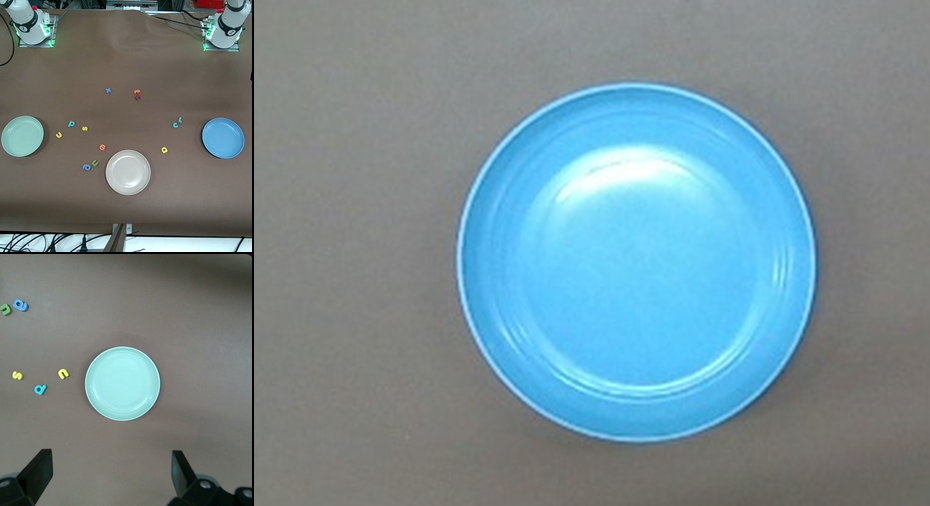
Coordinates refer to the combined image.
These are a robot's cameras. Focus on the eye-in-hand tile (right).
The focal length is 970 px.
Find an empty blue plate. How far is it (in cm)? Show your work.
Location: (636, 260)
Endpoints: (457, 263), (816, 263)
Span in pixels = 816 − 457 = 359 px
True span ≈ 19.9 cm
Distance from the camera = focal length × true span ÷ span in pixels = 970 × 19.9 ÷ 359 = 53.8 cm
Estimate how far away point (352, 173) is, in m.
0.548
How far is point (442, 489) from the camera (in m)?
0.586
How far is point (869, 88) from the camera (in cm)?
53.5
